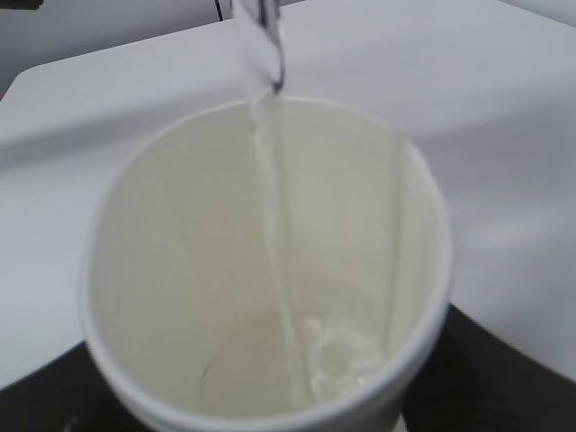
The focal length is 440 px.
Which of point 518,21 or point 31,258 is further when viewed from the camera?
point 518,21

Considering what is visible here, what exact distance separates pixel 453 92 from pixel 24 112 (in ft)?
1.56

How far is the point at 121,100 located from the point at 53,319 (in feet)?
1.03

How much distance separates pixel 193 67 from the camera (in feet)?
1.80

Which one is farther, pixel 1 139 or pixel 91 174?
pixel 1 139

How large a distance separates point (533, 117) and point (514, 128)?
0.02 metres

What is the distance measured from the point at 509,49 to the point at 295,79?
0.21 m

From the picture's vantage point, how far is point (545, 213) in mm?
252

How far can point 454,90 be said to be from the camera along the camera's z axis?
38.8cm

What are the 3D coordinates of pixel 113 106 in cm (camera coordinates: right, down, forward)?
(-19.5, -10.3, 49.3)

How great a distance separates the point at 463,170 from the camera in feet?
0.97

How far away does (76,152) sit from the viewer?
1.372 feet

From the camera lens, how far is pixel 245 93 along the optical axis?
18.13 inches

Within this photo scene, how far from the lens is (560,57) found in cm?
40.4

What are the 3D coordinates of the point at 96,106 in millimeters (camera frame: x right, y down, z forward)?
(-218, -105, 502)

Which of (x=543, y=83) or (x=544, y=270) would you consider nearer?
(x=544, y=270)

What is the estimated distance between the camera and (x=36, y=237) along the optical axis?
31.9cm
